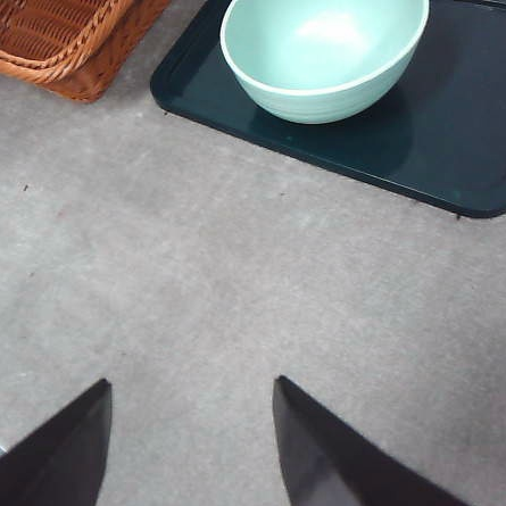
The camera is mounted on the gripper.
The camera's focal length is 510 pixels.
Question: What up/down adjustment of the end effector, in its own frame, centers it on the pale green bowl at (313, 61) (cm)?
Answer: The gripper should go 8 cm up.

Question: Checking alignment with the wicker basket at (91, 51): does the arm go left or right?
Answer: I'm going with left.

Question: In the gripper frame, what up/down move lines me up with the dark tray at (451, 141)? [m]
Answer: Shift 0.03 m up.

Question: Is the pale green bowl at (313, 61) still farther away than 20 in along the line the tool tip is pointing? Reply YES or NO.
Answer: NO

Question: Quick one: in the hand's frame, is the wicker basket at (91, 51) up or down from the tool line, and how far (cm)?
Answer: Move 9 cm up.

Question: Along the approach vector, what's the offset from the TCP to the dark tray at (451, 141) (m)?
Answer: 0.21 m along the approach axis.

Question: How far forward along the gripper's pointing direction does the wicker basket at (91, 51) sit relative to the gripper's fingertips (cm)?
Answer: Around 28 cm to go.

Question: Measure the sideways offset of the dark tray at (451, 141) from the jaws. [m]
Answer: 0.16 m to the right, approximately.

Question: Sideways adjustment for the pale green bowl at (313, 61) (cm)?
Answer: 9 cm to the right.

